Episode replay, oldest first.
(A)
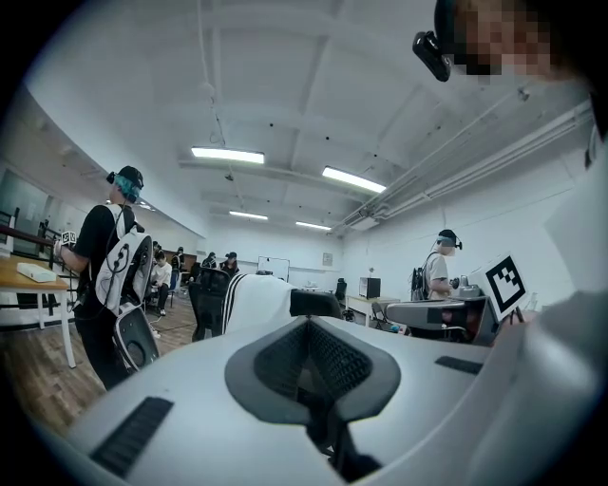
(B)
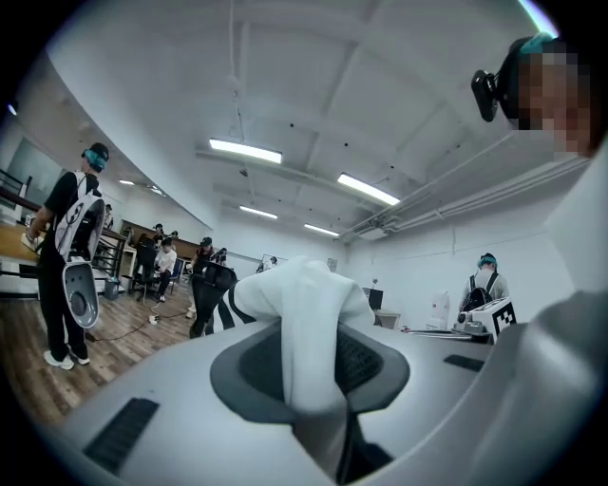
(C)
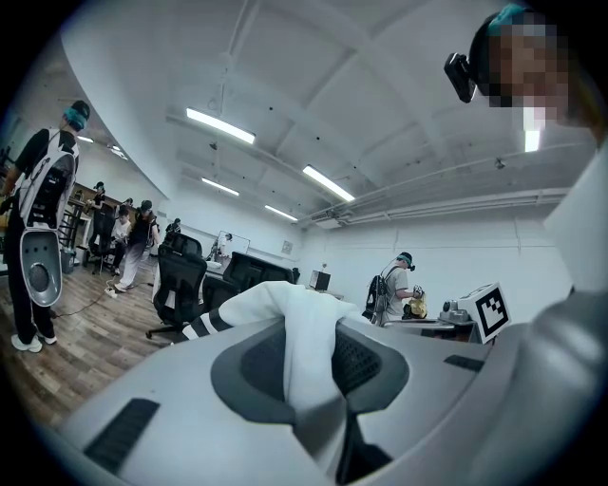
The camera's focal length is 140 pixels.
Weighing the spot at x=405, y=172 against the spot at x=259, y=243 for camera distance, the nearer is the spot at x=405, y=172.
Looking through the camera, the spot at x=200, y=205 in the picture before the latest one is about 13.9 feet away.
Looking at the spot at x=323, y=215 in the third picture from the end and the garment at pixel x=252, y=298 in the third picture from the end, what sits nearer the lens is the garment at pixel x=252, y=298 in the third picture from the end.
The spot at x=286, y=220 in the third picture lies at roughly 20.7 feet from the camera.
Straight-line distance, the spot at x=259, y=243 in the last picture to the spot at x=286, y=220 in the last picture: 5.1 feet.
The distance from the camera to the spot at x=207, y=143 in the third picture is 10.0 feet.
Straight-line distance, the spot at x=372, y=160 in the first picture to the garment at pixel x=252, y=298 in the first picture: 11.9 feet.
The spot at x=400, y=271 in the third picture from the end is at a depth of 10.9 feet.
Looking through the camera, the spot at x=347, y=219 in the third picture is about 13.8 feet away.
